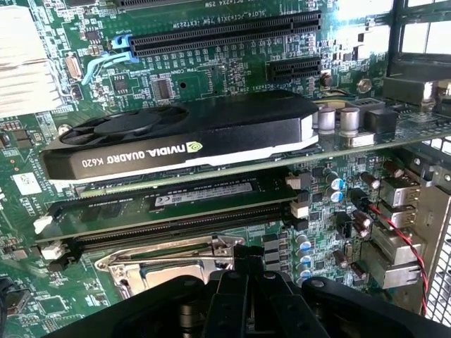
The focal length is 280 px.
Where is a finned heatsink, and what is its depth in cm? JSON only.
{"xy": [29, 88], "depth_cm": 12.8}
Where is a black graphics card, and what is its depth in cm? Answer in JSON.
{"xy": [240, 128], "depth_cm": 8.5}
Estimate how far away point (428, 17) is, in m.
0.12
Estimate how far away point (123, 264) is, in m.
0.18
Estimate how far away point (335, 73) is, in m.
0.15
